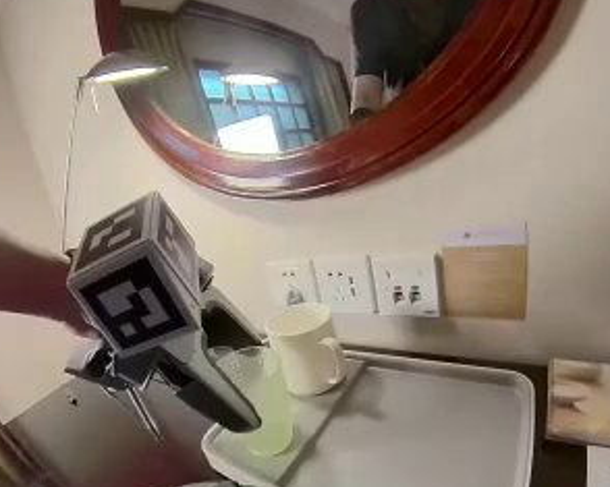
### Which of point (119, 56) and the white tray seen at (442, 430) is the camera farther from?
point (119, 56)

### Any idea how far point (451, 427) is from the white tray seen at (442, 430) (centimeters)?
around 0.9 cm

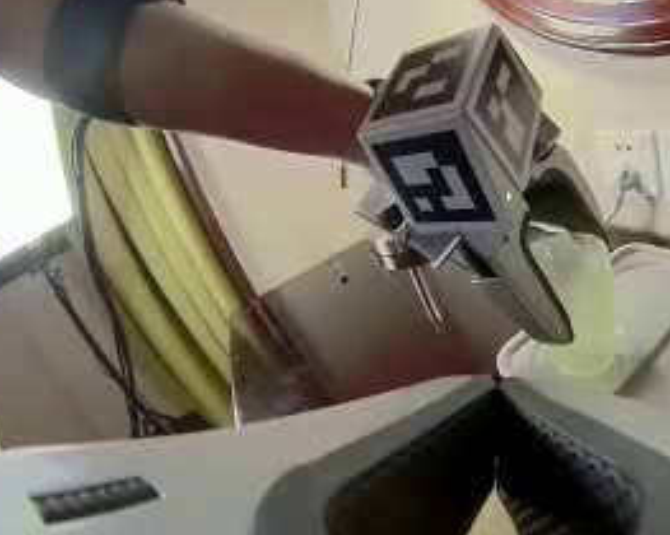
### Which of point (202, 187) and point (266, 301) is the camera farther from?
point (202, 187)

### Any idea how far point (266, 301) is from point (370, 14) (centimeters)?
around 74.6 cm

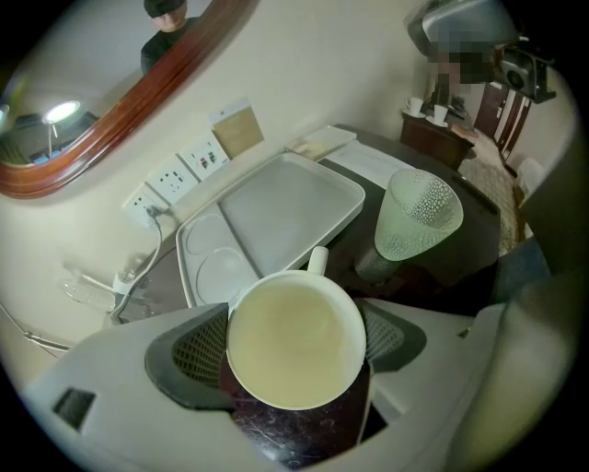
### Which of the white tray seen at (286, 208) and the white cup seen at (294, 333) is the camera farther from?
the white tray

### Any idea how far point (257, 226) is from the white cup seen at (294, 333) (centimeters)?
around 17.6 cm

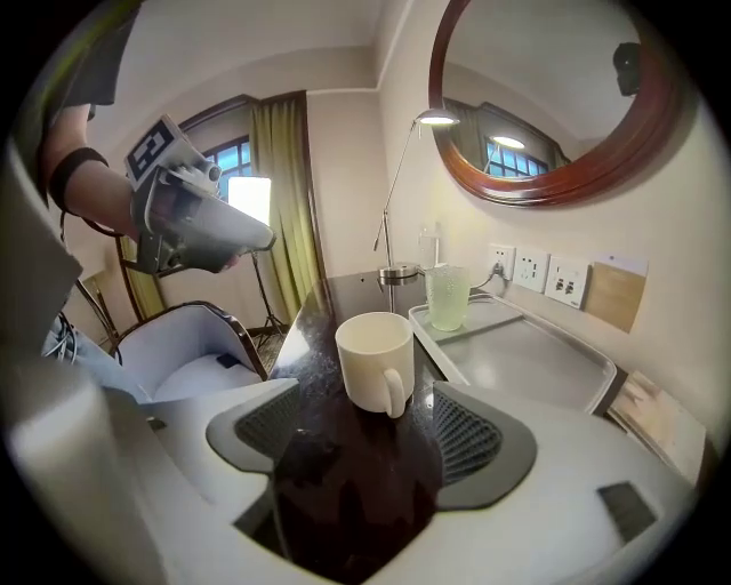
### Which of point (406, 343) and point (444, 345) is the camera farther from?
point (444, 345)

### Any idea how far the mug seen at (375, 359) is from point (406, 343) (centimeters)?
around 3.3 cm

